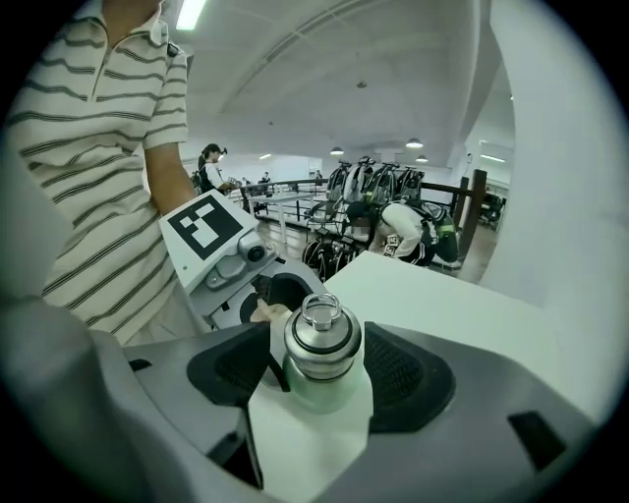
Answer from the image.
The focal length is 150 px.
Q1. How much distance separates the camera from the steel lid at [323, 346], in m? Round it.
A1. The steel lid at [323, 346] sits about 0.08 m away.

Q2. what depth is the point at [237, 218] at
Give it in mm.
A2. Roughly 140 mm from the viewpoint.

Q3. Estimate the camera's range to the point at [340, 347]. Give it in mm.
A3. 84 mm from the camera.

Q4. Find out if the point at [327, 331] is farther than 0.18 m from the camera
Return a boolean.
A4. false

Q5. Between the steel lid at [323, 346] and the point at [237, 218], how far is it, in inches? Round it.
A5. Looks like 5 in.

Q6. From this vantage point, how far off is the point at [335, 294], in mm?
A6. Maybe 310 mm.

